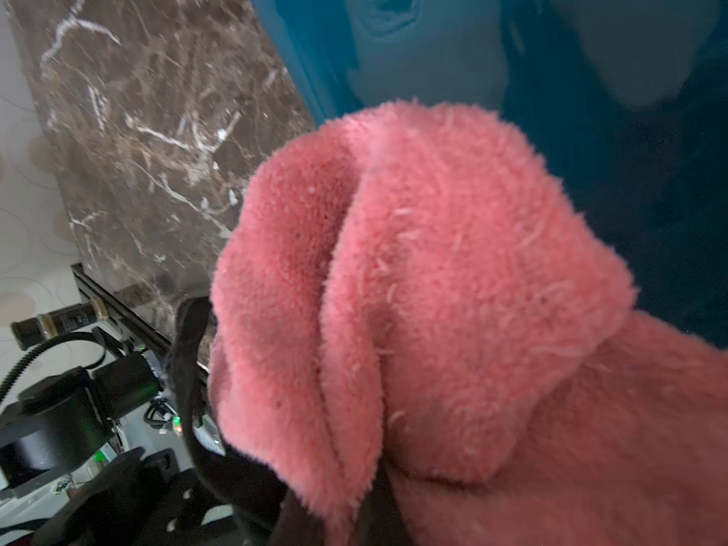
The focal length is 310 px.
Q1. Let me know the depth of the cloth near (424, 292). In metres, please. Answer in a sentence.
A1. In camera coordinates, the cloth near (424, 292) has a depth of 0.070 metres.

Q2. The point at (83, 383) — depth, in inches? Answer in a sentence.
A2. The camera is separated from the point at (83, 383) by 12.4 inches.

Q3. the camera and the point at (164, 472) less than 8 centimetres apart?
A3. Nope.

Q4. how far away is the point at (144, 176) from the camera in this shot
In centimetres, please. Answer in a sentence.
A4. The range from the camera to the point at (144, 176) is 27.5 centimetres.

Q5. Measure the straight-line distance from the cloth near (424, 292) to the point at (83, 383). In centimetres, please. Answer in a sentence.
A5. The distance separating the cloth near (424, 292) and the point at (83, 383) is roughly 42.1 centimetres.

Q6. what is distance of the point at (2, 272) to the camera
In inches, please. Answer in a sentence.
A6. Looking through the camera, the point at (2, 272) is about 17.5 inches away.

